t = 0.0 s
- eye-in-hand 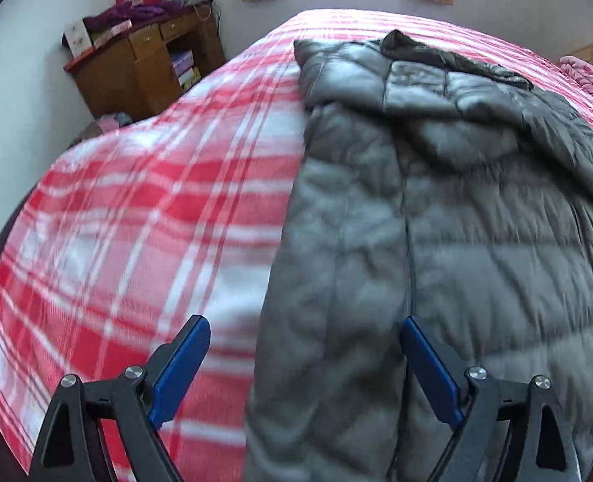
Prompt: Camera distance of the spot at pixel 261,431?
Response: approx. 8 centimetres

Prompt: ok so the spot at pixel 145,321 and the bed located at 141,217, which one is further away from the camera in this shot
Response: the bed located at 141,217

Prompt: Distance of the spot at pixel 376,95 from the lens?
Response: approx. 18 centimetres

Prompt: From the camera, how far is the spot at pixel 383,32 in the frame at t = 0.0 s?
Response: approx. 49 centimetres

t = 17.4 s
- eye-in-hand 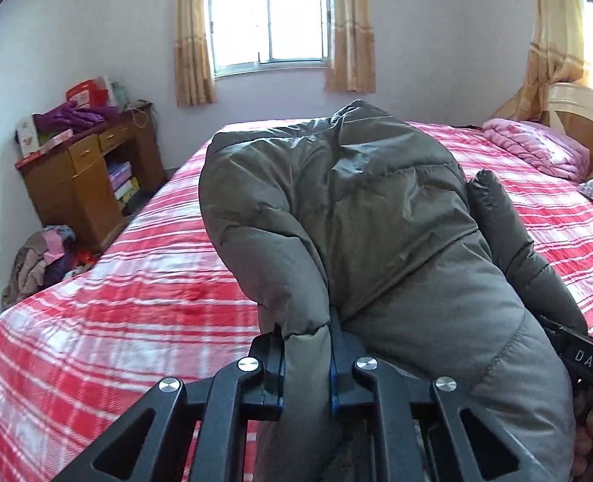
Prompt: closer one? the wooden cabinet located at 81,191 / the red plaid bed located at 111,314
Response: the red plaid bed

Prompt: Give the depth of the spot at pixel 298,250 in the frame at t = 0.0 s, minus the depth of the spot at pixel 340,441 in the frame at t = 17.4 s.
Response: 4 centimetres

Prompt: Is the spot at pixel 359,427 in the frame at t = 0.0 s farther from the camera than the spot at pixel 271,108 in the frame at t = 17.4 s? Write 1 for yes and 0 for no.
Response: 0

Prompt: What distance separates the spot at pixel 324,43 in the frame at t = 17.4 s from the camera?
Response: approx. 160 centimetres

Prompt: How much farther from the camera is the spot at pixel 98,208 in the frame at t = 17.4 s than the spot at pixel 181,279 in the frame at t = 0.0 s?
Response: 109 centimetres

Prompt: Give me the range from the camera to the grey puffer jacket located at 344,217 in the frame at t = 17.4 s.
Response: approx. 13 centimetres

